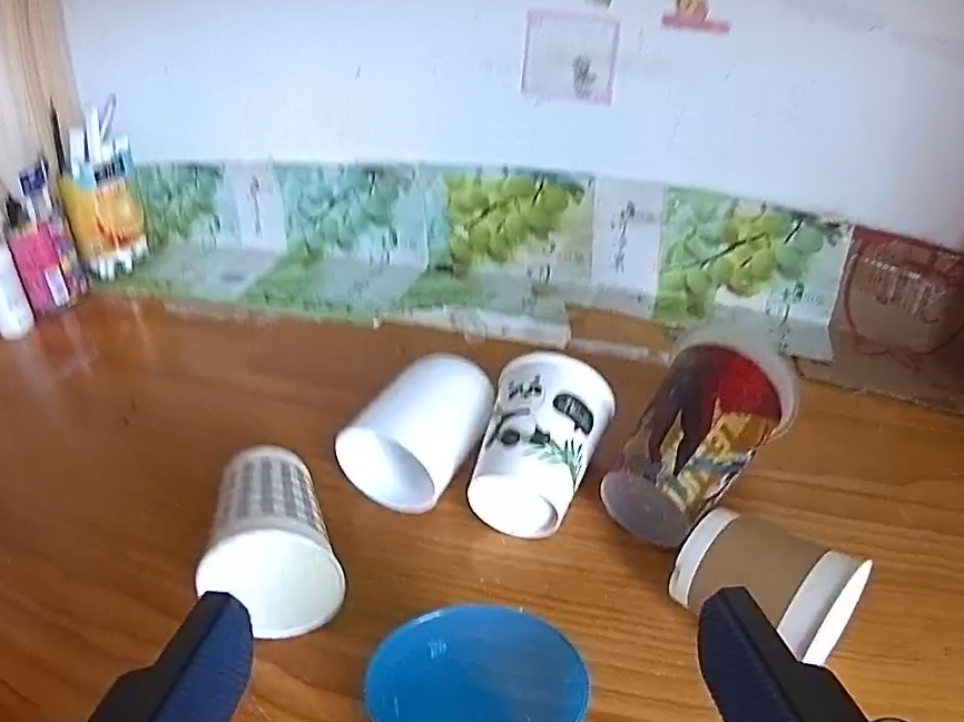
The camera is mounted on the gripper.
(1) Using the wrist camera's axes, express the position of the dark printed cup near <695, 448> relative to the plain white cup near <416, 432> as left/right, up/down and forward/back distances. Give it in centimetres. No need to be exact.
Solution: 14 right, 1 down and 3 back
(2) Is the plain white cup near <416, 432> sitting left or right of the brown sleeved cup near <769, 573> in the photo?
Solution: left
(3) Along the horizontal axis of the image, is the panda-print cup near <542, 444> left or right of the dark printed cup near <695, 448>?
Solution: left
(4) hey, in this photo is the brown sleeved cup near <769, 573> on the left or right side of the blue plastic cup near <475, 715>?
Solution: right
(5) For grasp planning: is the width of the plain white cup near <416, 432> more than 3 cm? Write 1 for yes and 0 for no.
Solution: 1
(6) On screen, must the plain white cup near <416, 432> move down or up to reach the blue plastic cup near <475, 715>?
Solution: down
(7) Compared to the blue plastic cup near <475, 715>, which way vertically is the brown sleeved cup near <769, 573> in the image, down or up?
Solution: up
